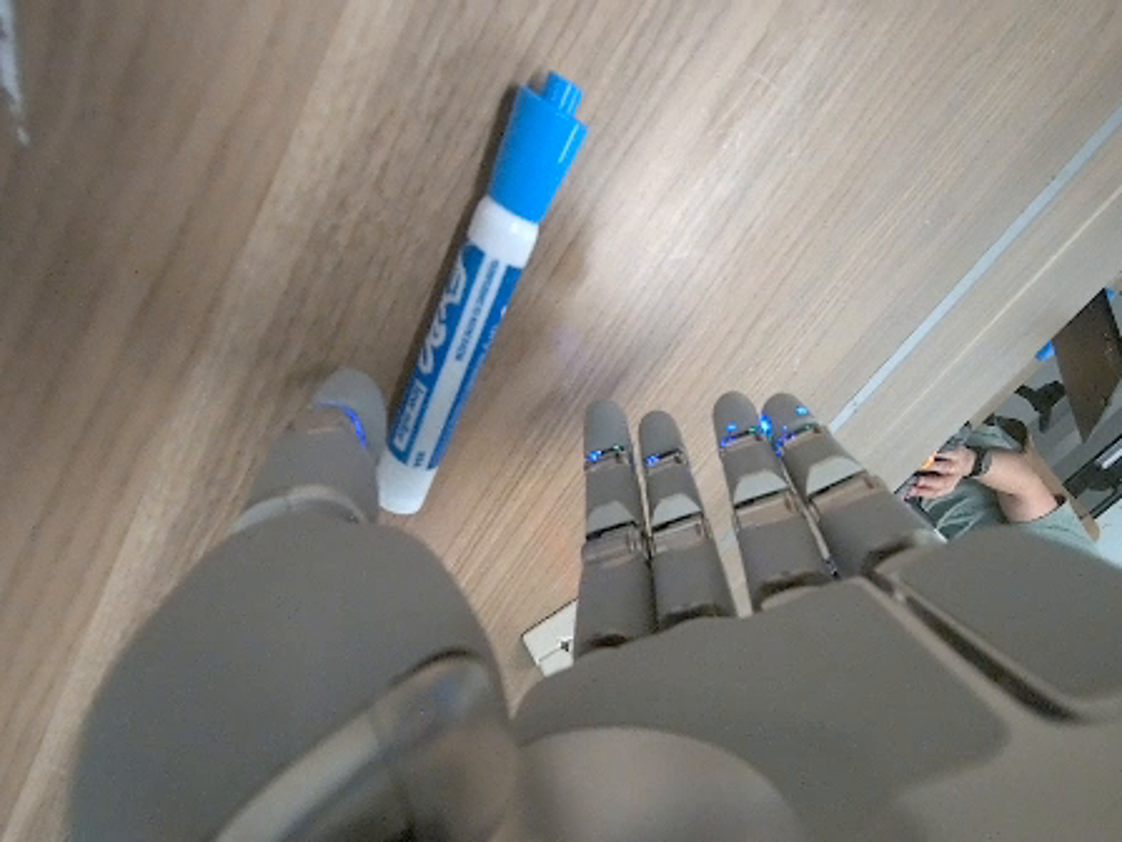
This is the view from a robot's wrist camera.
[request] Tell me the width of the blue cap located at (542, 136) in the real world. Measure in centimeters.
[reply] 1.5 centimeters
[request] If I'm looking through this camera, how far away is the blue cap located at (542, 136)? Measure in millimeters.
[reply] 114 millimeters
